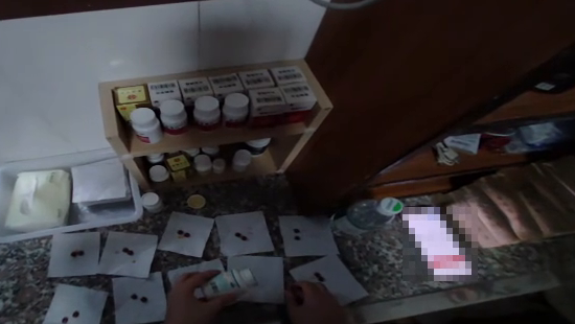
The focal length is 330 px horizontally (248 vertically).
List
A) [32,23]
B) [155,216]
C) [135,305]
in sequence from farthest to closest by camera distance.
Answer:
[155,216]
[135,305]
[32,23]

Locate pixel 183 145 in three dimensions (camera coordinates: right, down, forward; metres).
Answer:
(-0.153, -0.033, 0.470)

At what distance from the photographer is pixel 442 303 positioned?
0.70 metres

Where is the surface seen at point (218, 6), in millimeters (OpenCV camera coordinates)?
(-77, -232, 357)

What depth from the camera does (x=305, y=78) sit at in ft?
1.55

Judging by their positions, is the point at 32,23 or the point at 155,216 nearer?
the point at 32,23

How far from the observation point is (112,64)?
37.5cm

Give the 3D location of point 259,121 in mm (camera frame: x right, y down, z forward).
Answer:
(-42, -77, 482)

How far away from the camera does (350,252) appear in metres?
0.67

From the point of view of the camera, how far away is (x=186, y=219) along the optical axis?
0.62 metres

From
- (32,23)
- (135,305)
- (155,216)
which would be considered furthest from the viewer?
(155,216)

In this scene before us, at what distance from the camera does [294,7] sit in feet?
1.31

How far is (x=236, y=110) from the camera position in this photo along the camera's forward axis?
0.44 meters

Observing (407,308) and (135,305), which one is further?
(407,308)

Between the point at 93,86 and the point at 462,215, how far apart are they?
0.73 meters

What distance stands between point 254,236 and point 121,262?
0.25 metres

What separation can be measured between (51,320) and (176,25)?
0.64 metres

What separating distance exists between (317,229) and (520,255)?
14.99 inches

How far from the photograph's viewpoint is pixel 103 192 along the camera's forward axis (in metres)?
0.57

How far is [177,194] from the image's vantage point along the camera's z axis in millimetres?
641

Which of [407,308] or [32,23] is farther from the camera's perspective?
[407,308]

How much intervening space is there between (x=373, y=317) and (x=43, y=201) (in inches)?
25.29

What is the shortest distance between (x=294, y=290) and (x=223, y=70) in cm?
49.6
